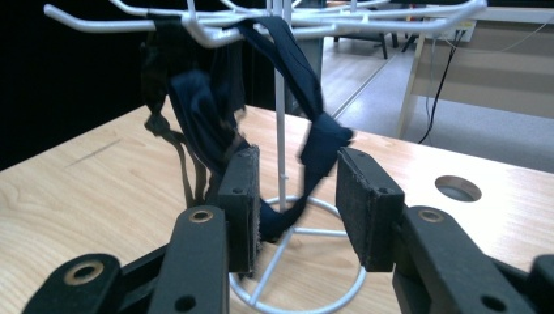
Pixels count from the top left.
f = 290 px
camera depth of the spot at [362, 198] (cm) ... 7.8
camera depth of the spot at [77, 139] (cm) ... 46.0
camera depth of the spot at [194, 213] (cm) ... 6.9
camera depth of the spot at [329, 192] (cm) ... 33.9
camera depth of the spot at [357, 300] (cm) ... 23.2
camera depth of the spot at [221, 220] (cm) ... 6.7
